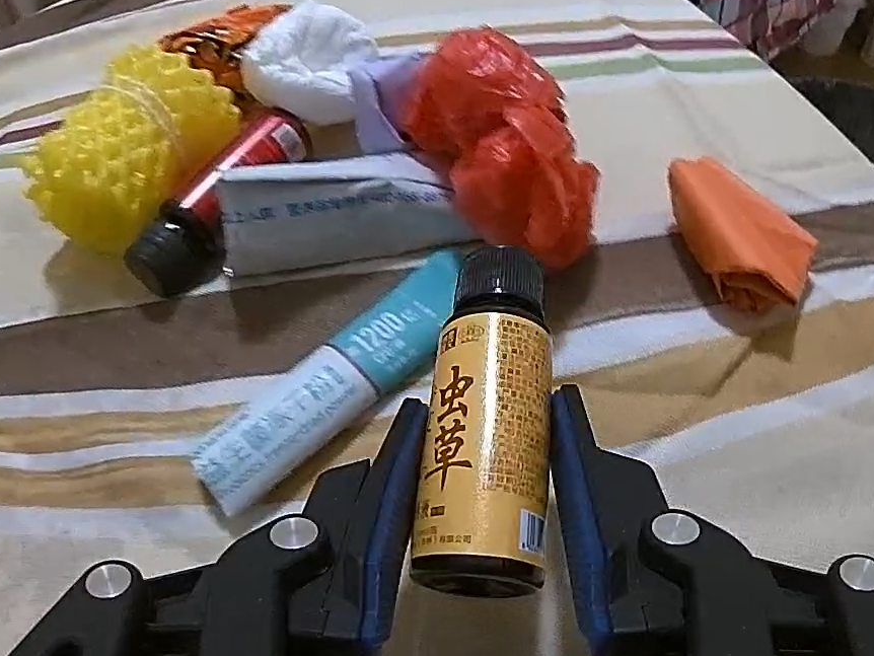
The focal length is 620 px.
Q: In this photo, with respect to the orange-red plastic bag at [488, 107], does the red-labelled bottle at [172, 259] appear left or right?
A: left
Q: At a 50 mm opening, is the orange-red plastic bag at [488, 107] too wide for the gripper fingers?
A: nope
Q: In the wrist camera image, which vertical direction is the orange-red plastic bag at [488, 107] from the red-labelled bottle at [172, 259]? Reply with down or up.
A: up
